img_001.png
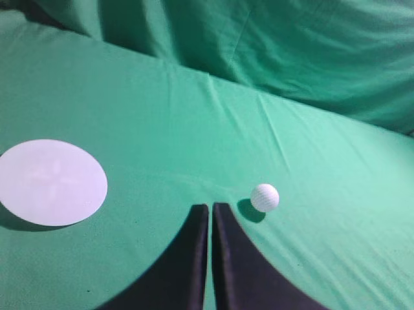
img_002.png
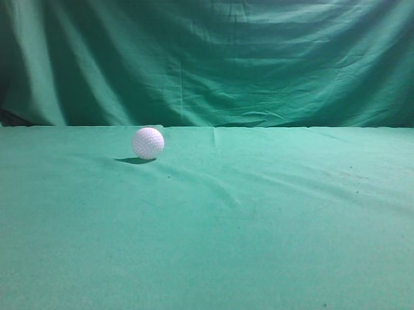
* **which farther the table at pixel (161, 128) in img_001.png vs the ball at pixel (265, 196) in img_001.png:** the table
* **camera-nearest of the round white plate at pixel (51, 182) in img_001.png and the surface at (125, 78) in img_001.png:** the round white plate at pixel (51, 182) in img_001.png
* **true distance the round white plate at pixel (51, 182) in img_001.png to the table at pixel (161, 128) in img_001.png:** 0.201m
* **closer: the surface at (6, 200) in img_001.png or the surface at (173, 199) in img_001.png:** the surface at (6, 200) in img_001.png
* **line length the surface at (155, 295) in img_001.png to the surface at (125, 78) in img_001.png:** 0.564m
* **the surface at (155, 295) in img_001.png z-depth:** 0.064m
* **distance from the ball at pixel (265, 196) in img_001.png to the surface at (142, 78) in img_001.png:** 0.332m
